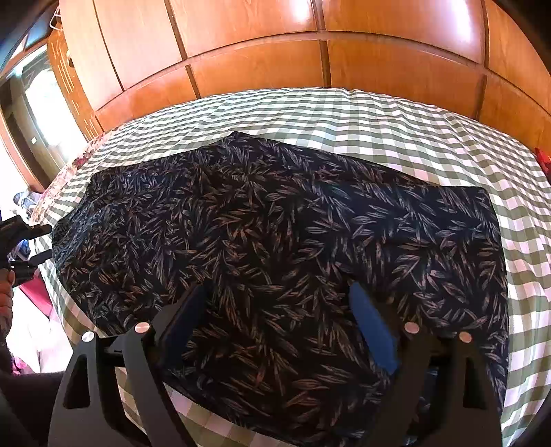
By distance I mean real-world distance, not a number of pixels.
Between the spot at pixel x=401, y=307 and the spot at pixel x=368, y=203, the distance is 7.8cm.
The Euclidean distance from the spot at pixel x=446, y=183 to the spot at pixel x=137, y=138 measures 60.5cm.
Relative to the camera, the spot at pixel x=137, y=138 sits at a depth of 40.6cm.
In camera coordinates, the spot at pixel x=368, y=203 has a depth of 14.4cm.
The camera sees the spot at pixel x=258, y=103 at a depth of 35.6cm.
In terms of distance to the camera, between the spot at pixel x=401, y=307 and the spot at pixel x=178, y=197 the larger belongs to the spot at pixel x=178, y=197.
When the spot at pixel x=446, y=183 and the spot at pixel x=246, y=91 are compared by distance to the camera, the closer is the spot at pixel x=446, y=183.
